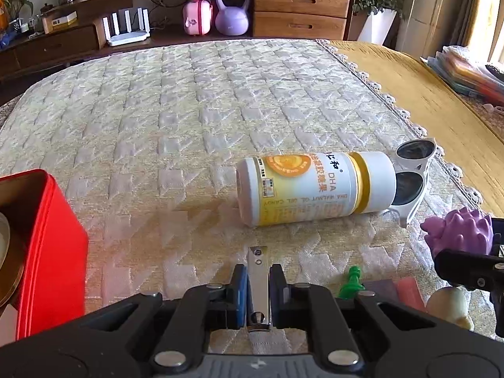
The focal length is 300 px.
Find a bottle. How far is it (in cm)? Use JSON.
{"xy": [279, 189], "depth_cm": 17.4}
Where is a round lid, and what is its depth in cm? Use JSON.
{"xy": [381, 172], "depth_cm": 18.5}
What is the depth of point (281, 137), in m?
0.27
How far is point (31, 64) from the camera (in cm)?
121.0
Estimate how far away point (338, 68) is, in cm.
39.6
